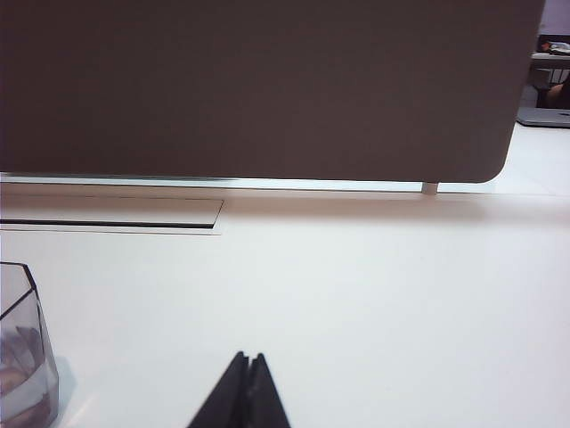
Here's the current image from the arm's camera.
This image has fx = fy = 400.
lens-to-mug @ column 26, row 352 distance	9.1 in
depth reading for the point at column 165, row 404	11.2 in
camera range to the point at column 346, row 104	22.4 in
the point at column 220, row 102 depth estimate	22.6 in
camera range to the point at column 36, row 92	22.6 in
